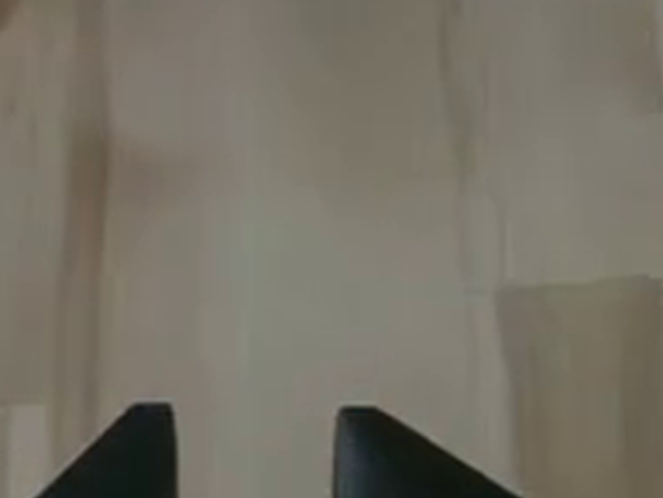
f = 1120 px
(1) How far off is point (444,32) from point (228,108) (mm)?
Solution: Approximately 51 mm
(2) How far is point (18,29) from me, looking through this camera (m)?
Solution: Approximately 0.272 m
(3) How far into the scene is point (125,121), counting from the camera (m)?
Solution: Approximately 0.259 m
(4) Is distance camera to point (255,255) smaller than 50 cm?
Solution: Yep
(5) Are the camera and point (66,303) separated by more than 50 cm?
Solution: Nope
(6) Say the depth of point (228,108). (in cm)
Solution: Approximately 25.7 cm
